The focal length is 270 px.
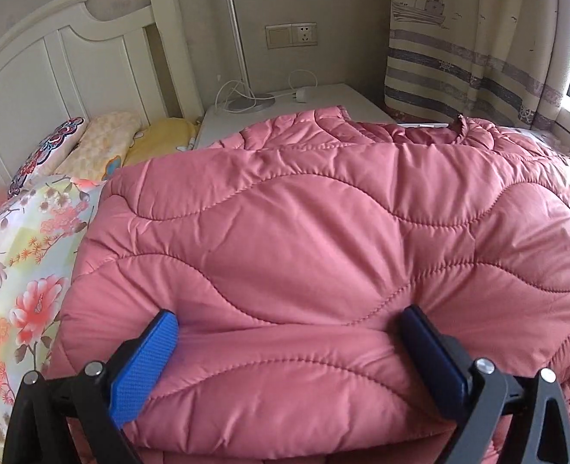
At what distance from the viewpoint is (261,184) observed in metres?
0.130

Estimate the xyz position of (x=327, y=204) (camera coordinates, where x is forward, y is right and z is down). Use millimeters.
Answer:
(119, 19, -12)

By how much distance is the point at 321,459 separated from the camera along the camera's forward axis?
0.242 feet

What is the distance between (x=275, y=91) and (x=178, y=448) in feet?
3.252

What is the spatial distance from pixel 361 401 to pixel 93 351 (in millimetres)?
115

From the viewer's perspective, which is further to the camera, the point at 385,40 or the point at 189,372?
the point at 385,40

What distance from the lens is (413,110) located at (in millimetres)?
633

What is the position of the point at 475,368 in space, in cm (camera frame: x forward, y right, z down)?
(6.0, 6.0, 4.3)

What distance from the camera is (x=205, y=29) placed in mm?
673

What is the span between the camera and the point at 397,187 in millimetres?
122

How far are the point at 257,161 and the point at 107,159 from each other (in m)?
0.689

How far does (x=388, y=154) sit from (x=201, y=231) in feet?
0.348

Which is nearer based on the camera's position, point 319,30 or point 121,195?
point 121,195

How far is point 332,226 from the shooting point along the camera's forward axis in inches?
4.54

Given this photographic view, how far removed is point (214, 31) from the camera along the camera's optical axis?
2.245 ft

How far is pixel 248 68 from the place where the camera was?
0.798 meters

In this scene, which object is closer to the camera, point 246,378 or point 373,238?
point 246,378
